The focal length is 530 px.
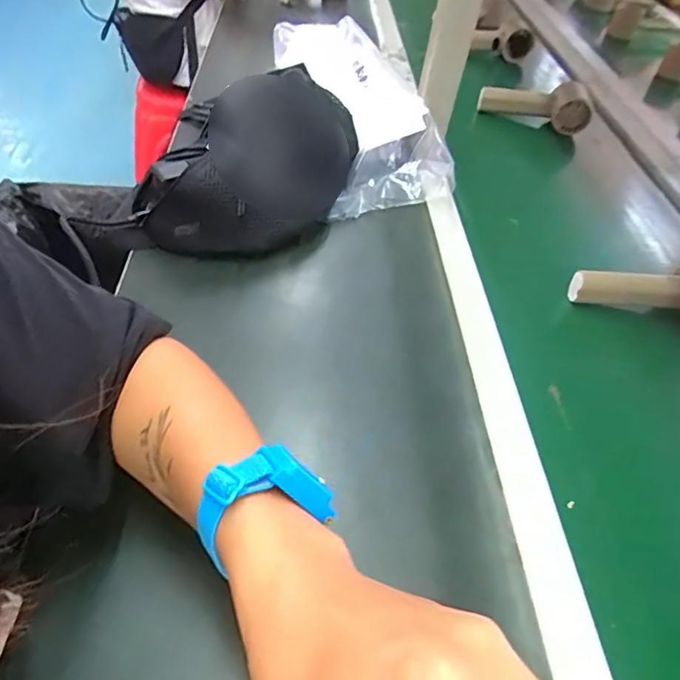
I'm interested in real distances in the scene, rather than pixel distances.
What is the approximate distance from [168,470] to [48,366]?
0.074m

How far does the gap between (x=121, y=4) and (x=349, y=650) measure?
1.451m

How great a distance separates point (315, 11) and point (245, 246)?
0.882 metres

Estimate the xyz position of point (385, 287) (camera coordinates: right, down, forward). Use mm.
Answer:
(45, -52, 523)

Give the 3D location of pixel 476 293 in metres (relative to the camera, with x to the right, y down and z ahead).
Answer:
(0.128, -0.044, 0.501)

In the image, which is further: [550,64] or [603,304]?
[550,64]

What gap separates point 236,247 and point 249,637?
41.8 cm

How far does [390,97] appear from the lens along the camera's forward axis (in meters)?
0.644

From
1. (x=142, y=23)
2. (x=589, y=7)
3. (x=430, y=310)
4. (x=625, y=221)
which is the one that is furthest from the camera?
(x=589, y=7)

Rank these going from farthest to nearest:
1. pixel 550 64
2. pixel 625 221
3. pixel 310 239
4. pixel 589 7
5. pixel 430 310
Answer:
pixel 589 7, pixel 550 64, pixel 625 221, pixel 310 239, pixel 430 310

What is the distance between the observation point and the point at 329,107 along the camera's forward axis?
62.7 centimetres

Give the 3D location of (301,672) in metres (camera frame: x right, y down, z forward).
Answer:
(-0.011, 0.099, 0.158)

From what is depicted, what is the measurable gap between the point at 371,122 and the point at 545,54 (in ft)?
1.854

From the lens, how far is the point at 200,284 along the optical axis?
520 millimetres

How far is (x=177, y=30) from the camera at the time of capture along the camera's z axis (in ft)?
3.858

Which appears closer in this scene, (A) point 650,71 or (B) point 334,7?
(B) point 334,7

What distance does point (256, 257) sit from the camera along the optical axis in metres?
0.532

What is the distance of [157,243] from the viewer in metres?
0.521

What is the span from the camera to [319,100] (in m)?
0.639

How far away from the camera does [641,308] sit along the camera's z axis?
51.5cm

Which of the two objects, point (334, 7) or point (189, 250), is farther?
point (334, 7)

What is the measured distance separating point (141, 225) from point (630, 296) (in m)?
0.478

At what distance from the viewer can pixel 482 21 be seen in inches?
39.62
